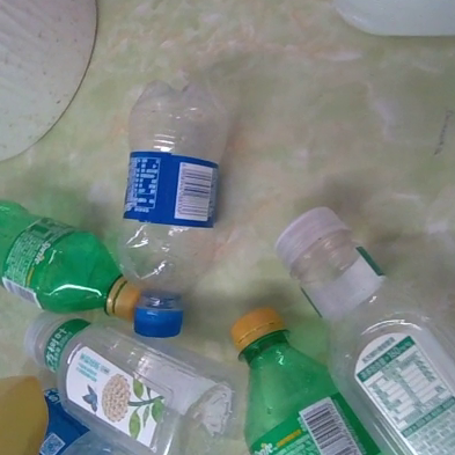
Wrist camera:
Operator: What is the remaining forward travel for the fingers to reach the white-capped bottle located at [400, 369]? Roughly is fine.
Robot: 8 centimeters.
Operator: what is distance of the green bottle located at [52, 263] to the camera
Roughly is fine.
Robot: 30 centimeters.
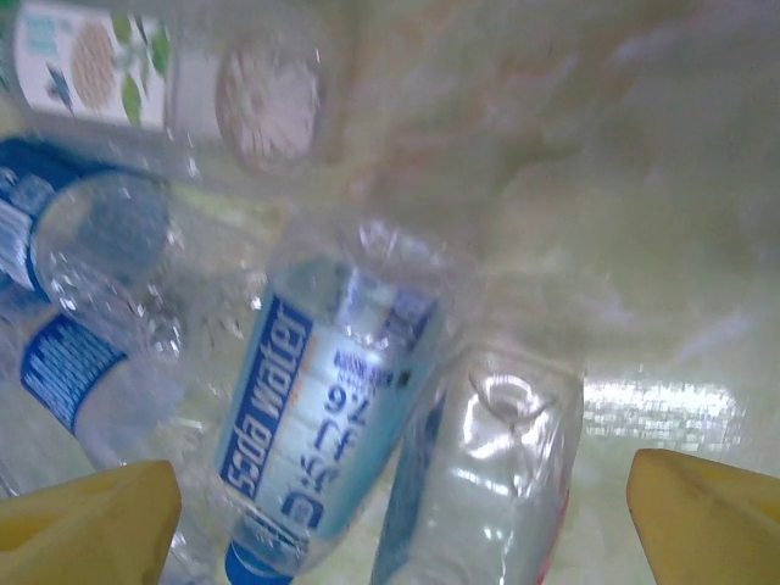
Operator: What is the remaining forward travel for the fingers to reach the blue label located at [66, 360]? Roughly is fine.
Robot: 9 centimeters.
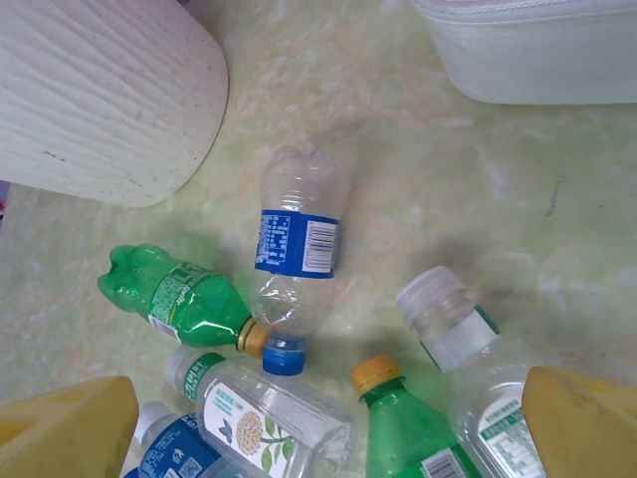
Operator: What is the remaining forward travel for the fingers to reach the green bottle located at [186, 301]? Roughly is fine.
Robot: 18 centimeters.
